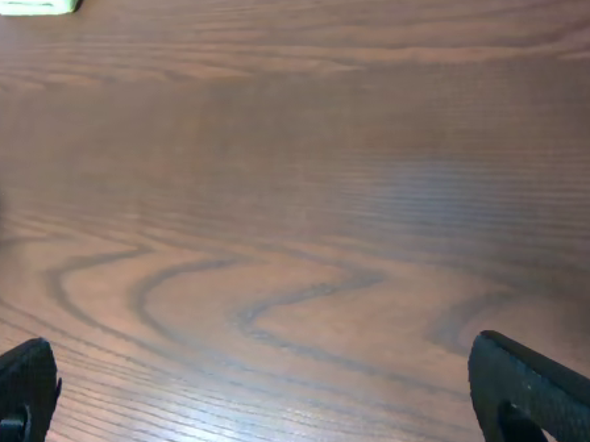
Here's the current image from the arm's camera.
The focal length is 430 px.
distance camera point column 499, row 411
Maybe 8.4 centimeters.

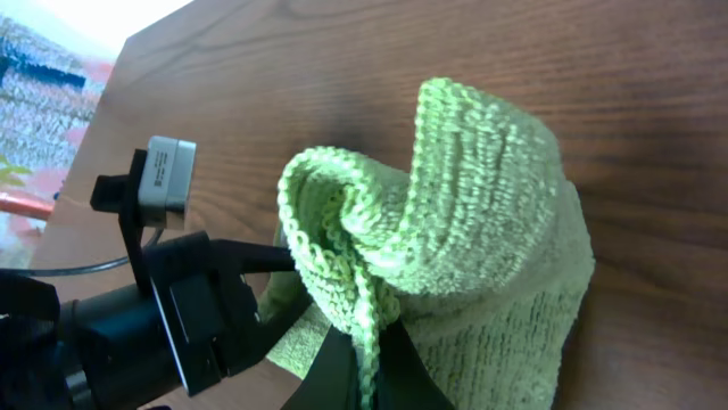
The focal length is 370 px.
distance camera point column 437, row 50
Maybe 25.5 centimeters.

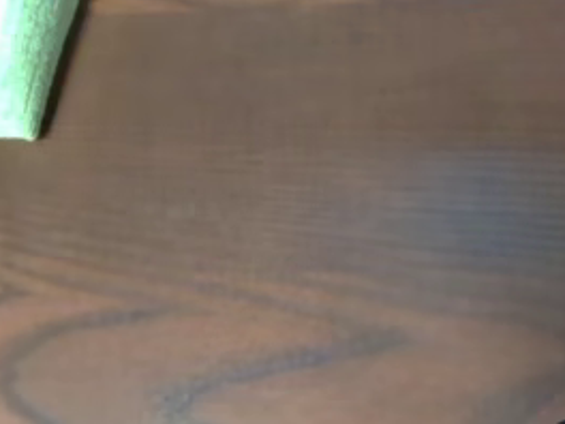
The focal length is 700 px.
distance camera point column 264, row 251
Maybe 33.6 centimeters.

